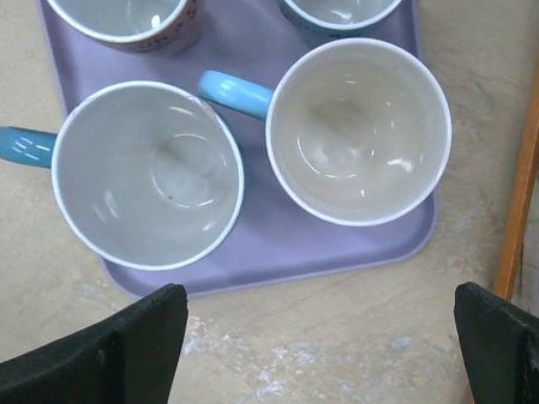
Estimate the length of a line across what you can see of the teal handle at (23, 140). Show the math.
Real span ~ 1.6 cm
Endpoints: (19, 163), (26, 128)
Span in the image = sqrt((26 - 19)**2 + (163 - 128)**2) = 36 px
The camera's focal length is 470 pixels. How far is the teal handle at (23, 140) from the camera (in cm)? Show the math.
Depth = focal length * real span / span in the image = 470 * 1.6 / 36 = 20.9 cm
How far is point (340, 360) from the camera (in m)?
0.340
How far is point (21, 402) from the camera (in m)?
0.068
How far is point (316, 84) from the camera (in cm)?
24.2
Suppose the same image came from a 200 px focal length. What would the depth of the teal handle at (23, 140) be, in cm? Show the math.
Depth = focal length * real span / span in the image = 200 * 1.6 / 36 = 8.9 cm
